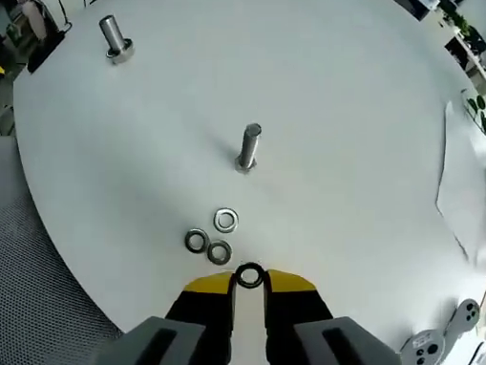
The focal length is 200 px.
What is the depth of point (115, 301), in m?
0.133
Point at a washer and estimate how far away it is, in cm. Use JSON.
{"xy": [223, 211], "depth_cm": 15.7}
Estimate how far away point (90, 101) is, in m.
0.173
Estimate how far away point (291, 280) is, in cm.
8.9
